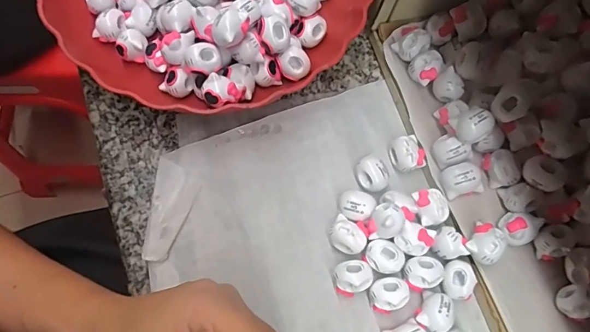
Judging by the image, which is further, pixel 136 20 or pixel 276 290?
pixel 136 20

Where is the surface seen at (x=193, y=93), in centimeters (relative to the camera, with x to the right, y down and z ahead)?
(-7.6, -5.5, 32.0)

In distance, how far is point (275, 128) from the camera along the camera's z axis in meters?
0.320

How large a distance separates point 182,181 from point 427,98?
19.2 cm

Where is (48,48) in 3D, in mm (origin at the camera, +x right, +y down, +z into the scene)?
(-356, -169, 616)

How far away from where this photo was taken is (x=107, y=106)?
32.0 cm

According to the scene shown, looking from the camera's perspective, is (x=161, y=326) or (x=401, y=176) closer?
(x=161, y=326)

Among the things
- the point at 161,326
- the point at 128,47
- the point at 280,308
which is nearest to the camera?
the point at 161,326

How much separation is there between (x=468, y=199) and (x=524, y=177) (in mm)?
38

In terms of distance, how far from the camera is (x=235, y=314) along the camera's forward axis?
7.39 inches

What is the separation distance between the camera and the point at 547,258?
0.958ft

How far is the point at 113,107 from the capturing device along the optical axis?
0.319m

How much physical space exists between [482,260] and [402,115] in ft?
0.398

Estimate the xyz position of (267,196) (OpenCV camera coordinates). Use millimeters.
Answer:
(-19, 22, 301)

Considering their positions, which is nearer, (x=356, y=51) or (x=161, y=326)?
(x=161, y=326)

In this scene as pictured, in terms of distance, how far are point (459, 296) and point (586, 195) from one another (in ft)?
0.346

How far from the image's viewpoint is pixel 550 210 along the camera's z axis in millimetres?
293

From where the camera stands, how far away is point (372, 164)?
0.298 m

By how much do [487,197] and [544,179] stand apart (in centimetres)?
3.8

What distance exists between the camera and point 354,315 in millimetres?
282

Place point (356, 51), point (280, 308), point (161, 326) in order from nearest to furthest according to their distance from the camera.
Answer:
point (161, 326)
point (280, 308)
point (356, 51)

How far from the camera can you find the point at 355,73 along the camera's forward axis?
0.348m

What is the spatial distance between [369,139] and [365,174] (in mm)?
33
